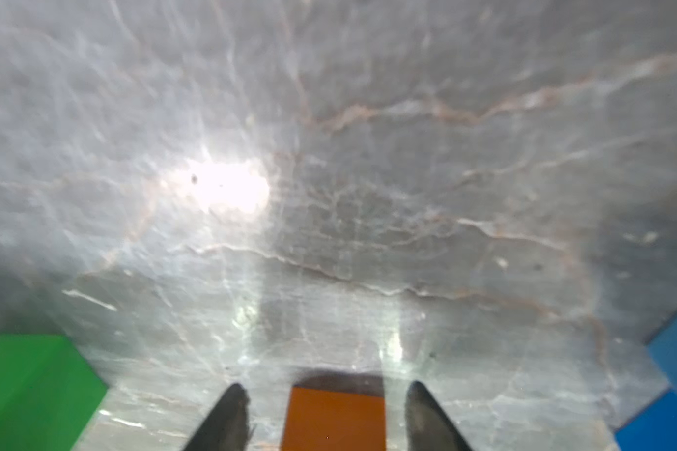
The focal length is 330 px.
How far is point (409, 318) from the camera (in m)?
0.088
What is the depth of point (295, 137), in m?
0.066
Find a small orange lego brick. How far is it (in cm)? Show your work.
Location: (334, 426)
Opposite edges: (281, 441), (386, 441)
Apparent size = 386 - 281 = 105 px
Real size: about 3.1 cm
Distance = focal length * real size / apparent size = 330 * 3.1 / 105 = 9.7 cm
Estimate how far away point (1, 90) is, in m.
0.068
